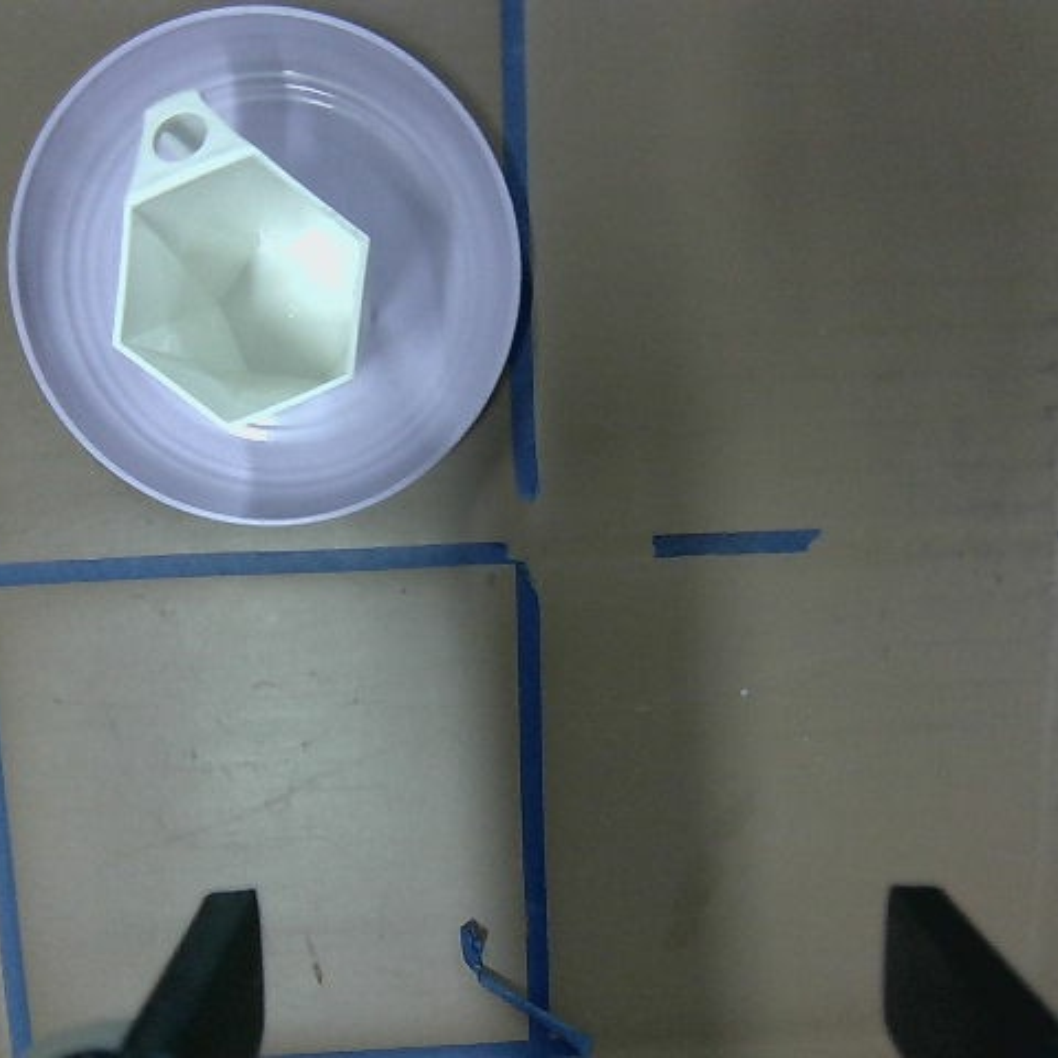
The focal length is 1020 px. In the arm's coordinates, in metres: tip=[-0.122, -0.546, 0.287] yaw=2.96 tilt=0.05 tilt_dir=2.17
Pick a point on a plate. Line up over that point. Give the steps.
Plate: at (309, 87)
Spot straight below the gripper: (504, 570)
Gap right in the image ≈ -0.076 m
Gap up in the image ≈ 0.200 m
Image right, in the arm's axes = (cos(yaw), sin(yaw)) = (cos(2.96), sin(2.96)) = (-0.984, 0.181)
Image up, in the arm's axes = (-sin(yaw), cos(yaw)) = (-0.181, -0.984)
Move = gap right × image right + gap up × image up = -0.076 × (-0.984, 0.181) + 0.200 × (-0.181, -0.984) = (0.039, -0.211) m
New position = tip + move = (-0.122, -0.546) + (0.039, -0.211) = (-0.083, -0.757) m
Length of the move = √(0.039² + (-0.211)²) = 0.215 m
Lined up to begin with (within 0.02 m)? 0.215 ≥ 0.02, so no
